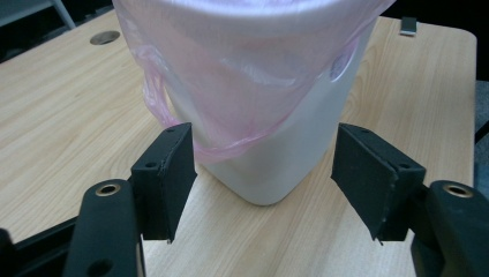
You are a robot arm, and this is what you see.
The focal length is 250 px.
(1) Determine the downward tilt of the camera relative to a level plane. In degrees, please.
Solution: 49°.
